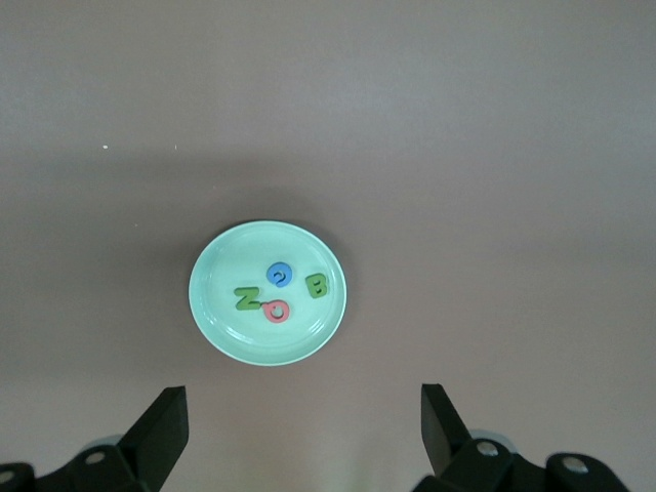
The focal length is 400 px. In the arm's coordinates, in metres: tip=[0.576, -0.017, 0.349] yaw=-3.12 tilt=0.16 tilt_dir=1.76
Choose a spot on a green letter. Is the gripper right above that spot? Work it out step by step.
Green letter: at (247, 292)
Going straight down, the gripper lands at: (310, 218)
Gap right in the image ≈ -0.085 m
Gap up in the image ≈ -0.093 m
Image right, in the arm's axes = (cos(yaw), sin(yaw)) = (cos(-3.12), sin(-3.12)) = (-1.000, -0.022)
Image up, in the arm's axes = (-sin(yaw), cos(yaw)) = (0.022, -1.000)
Move = gap right × image right + gap up × image up = -0.085 × (-1.000, -0.022) + (-0.093) × (0.022, -1.000) = (0.083, 0.095) m
Target = tip + move = (0.576, -0.017) + (0.083, 0.095) = (0.659, 0.078) m
Length of the move = √(0.083² + 0.095²) = 0.126 m
Lined up (within 0.02 m)? 0.126 ≥ 0.02, so no
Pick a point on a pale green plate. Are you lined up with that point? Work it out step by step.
Pale green plate: at (262, 261)
Going straight down, the gripper lands at: (310, 218)
Gap right in the image ≈ -0.063 m
Gap up in the image ≈ -0.054 m
Image right, in the arm's axes = (cos(yaw), sin(yaw)) = (cos(-3.12), sin(-3.12)) = (-1.000, -0.022)
Image up, in the arm's axes = (-sin(yaw), cos(yaw)) = (0.022, -1.000)
Move = gap right × image right + gap up × image up = -0.063 × (-1.000, -0.022) + (-0.054) × (0.022, -1.000) = (0.062, 0.055) m
Target = tip + move = (0.576, -0.017) + (0.062, 0.055) = (0.638, 0.038) m
Length of the move = √(0.062² + 0.055²) = 0.083 m
Lined up (within 0.02 m)? 0.083 ≥ 0.02, so no
